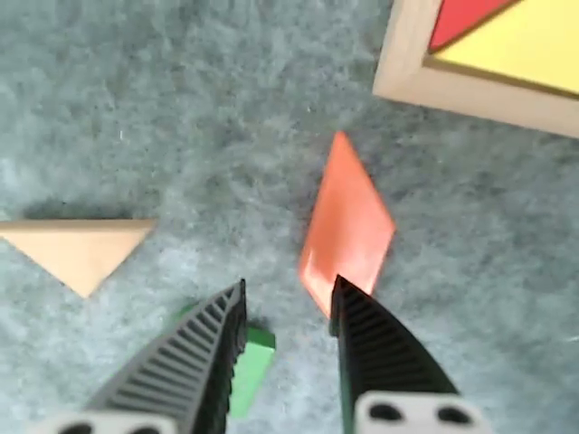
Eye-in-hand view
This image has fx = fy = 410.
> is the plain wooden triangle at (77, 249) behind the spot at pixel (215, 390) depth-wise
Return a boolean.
True
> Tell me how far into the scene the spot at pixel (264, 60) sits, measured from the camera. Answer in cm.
Around 10.6 cm.
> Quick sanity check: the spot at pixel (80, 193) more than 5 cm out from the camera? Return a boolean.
True
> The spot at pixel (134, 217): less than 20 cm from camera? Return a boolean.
True
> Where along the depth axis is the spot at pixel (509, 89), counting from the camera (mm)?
Around 105 mm.
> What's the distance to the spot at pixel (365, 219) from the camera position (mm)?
Around 120 mm.
